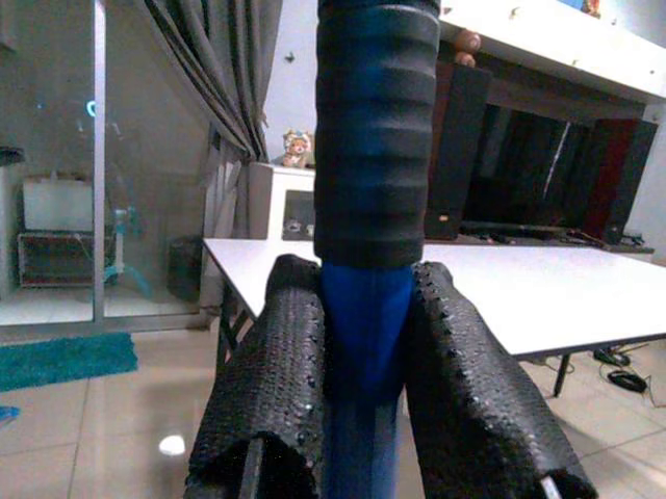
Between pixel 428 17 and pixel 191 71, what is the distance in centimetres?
167.9

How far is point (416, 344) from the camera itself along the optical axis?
0.077 metres

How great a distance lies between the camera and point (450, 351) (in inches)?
2.66

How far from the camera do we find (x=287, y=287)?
0.261 feet

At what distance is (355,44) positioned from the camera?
0.066 metres

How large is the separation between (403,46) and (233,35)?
5.567 ft

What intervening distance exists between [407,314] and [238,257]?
878mm

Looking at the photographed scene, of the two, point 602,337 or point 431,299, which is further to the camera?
point 602,337

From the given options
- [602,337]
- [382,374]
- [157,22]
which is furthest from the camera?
[157,22]

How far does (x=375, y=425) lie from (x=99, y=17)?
1.743m

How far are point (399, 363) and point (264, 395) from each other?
1.25 inches

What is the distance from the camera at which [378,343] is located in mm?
76

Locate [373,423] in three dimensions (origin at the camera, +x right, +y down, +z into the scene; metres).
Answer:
(0.008, 0.035, 0.081)

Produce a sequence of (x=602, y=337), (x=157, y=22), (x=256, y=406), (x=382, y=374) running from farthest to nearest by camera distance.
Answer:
(x=157, y=22)
(x=602, y=337)
(x=382, y=374)
(x=256, y=406)

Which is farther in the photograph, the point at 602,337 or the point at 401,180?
the point at 602,337

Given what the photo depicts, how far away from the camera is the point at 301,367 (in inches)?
2.51

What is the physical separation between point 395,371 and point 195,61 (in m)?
1.697

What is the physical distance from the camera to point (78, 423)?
1218 mm

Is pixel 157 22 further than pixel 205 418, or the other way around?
pixel 157 22

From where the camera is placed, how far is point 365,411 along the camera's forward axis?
80 millimetres

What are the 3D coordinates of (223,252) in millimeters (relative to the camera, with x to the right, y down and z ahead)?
(-246, 19, 944)

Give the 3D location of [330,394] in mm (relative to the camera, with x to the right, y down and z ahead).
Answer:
(0, 29, 79)

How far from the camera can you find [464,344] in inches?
2.69
